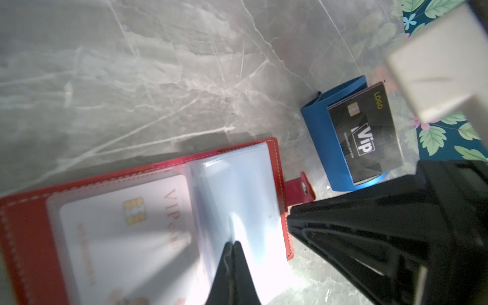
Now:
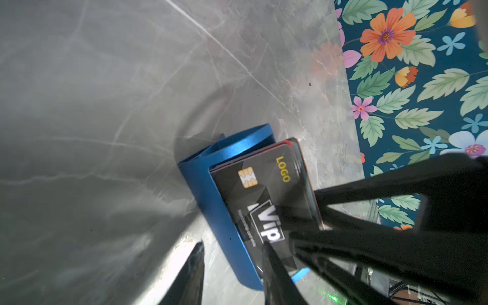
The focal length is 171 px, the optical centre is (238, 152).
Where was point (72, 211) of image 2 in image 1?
[302, 94]
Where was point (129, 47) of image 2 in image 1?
[319, 36]
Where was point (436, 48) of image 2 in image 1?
out of view
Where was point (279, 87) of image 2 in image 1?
[367, 75]
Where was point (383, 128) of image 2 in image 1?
[444, 138]
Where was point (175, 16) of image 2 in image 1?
[331, 25]
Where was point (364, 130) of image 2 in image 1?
[424, 140]
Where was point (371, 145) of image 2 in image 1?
[431, 154]
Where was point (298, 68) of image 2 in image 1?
[378, 67]
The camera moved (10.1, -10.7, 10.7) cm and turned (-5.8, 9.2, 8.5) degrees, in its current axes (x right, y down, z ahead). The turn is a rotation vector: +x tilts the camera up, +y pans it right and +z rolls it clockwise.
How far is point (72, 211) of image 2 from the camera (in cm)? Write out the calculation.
Match in image 1: (302, 94)
Lens distortion: small
With the camera's turn undone = (302, 94) rotated by (5.8, -9.2, -8.5) degrees = (264, 70)
Shift in x = 264 - 72 = 192 px
Pixels from centre = 264 - 238 = 26 px
Depth = (focal length * move right - pixels from centre * move ahead) / shift = (171 * 10.1 - 26 * 10.7) / 192 = (1727.1 - 278.2) / 192 = 1448.9 / 192 = 7.5 cm
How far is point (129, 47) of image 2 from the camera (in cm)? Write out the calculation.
Match in image 1: (319, 36)
Lens distortion: small, but non-square pixels can throw off triangulation
Depth by eye ≈ 9.2 cm
